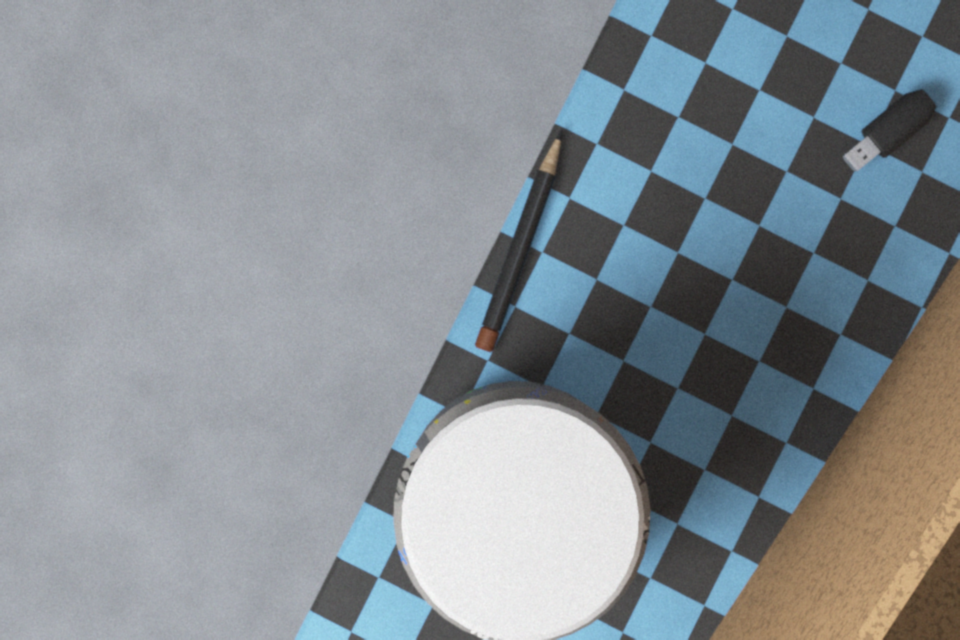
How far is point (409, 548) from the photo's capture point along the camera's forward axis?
0.742 meters

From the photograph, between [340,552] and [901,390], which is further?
[340,552]

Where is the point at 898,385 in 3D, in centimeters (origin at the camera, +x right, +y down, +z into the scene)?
(15.8, 2.5, 83.2)

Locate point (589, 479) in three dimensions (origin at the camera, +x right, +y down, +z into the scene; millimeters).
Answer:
(37, 54, 742)

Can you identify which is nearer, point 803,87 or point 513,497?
point 513,497

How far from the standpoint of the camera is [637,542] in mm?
742

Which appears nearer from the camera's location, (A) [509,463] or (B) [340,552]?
(A) [509,463]

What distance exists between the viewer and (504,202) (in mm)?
1595

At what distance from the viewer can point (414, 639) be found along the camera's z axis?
875mm

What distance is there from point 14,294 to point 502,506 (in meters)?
0.923

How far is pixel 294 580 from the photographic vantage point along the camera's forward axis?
5.227 ft

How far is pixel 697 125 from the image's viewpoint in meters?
0.876

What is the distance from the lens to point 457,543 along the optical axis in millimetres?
742

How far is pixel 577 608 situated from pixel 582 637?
0.136m

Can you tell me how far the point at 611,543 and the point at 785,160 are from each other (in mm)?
207

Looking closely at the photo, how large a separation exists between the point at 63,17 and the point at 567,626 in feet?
3.185

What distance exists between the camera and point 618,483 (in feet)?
2.435
